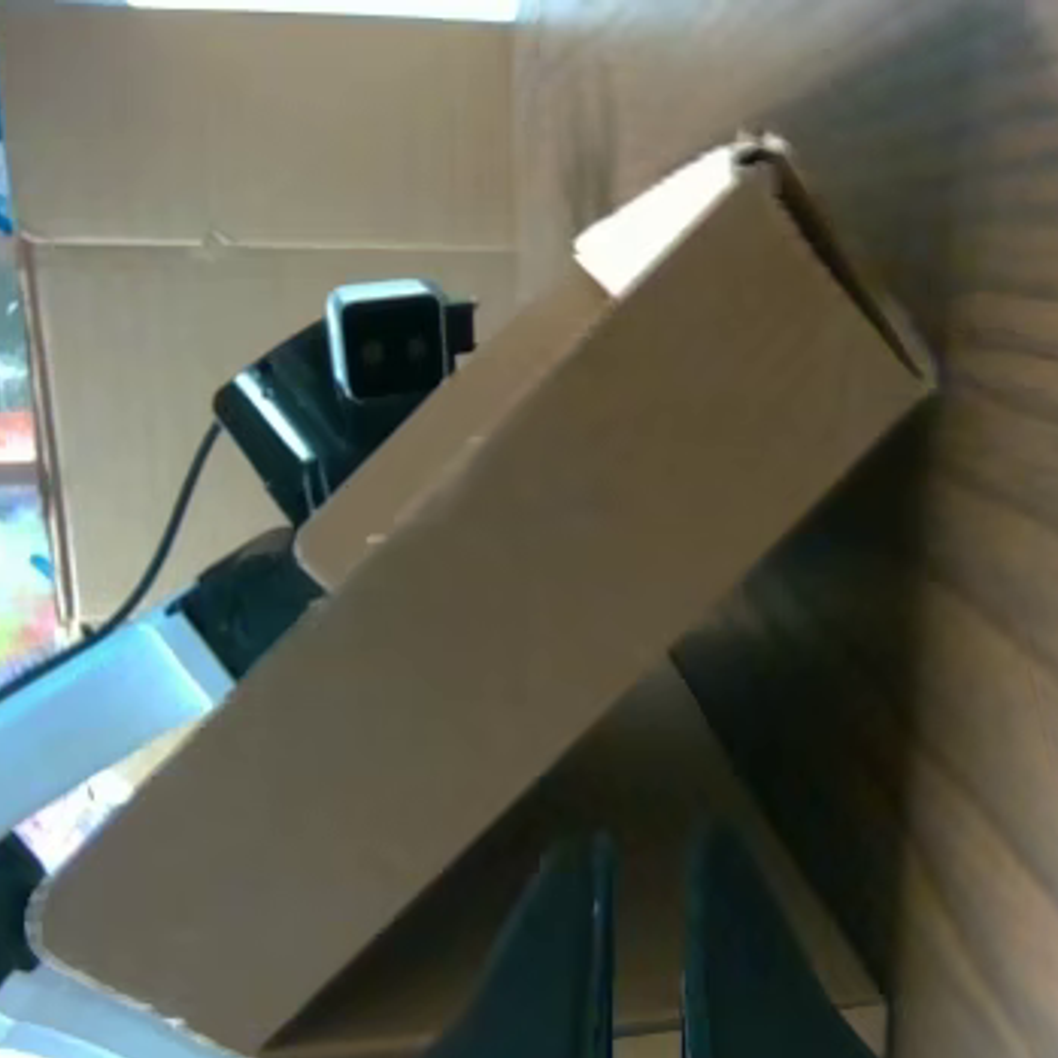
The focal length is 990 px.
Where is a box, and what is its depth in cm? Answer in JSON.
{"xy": [571, 501], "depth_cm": 12.2}
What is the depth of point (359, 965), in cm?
15.1
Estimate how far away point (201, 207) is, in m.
0.954
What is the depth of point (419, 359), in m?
0.398
